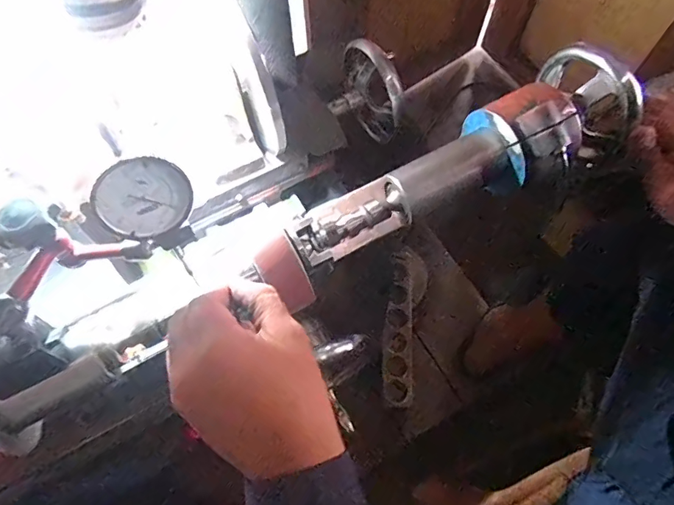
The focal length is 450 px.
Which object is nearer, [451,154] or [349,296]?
[451,154]

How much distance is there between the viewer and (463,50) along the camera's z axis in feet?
5.144

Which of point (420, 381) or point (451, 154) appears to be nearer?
point (451, 154)

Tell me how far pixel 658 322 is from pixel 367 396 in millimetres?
527

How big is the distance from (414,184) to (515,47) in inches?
54.78

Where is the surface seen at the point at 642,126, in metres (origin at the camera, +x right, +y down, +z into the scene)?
(0.256, -0.106, 0.381)

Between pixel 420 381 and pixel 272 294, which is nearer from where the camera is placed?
pixel 272 294

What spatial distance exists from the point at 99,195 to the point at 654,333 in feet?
1.769

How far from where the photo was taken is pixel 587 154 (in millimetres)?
439

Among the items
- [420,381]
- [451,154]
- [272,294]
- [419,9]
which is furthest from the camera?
[419,9]

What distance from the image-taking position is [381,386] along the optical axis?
34.72 inches

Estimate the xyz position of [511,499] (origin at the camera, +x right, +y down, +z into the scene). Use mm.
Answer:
(209, 296, 544)

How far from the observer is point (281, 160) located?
518 millimetres

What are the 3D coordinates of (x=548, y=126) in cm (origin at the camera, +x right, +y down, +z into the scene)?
(16.2, -9.7, 34.9)

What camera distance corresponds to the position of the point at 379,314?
2.941 ft

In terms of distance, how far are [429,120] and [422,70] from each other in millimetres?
312

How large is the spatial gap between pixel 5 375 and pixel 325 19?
0.748m

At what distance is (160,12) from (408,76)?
1.282 m

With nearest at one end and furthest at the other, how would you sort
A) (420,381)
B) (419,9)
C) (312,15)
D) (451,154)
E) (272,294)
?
(272,294) → (451,154) → (312,15) → (420,381) → (419,9)

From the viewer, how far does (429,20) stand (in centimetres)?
148.2

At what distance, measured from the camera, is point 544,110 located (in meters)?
0.352

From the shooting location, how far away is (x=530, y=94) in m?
0.383

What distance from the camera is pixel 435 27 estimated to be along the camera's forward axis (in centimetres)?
150.1
